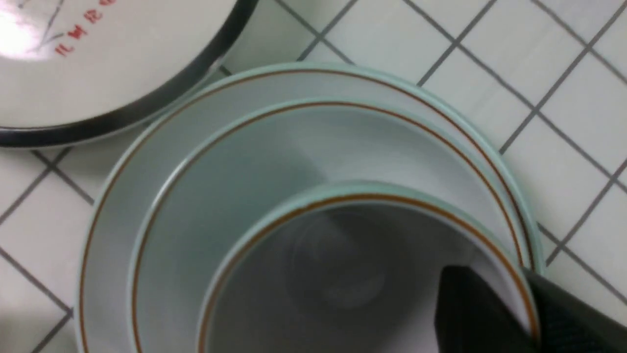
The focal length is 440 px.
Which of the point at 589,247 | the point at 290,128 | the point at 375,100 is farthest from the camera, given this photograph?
the point at 589,247

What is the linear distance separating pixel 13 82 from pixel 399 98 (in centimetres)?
15.6

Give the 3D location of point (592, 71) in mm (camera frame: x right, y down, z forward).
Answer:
(124, -52, 206)

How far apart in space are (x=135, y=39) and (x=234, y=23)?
4.5cm

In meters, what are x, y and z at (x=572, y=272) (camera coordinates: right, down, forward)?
(0.112, 0.039, 0.199)

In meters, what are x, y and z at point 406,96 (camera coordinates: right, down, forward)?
(0.034, -0.036, 0.179)

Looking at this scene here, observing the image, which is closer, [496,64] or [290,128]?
[290,128]

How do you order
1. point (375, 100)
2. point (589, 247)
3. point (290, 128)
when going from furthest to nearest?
point (589, 247) → point (375, 100) → point (290, 128)

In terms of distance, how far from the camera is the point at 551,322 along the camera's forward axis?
0.091 meters

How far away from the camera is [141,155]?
171 millimetres

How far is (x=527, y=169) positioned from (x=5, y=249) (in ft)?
0.743

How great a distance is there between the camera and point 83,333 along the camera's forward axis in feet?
0.538

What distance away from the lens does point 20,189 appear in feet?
0.609

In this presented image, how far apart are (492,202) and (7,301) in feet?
0.665

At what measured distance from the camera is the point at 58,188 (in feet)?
0.613

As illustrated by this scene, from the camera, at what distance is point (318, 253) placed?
0.169 meters

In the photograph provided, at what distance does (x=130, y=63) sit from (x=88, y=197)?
59 mm

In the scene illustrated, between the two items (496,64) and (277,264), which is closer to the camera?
(277,264)

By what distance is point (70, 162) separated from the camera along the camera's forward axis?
188 millimetres

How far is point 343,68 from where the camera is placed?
0.177 meters

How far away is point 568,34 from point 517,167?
0.067m

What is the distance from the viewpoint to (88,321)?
0.166 meters

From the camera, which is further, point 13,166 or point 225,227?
point 13,166
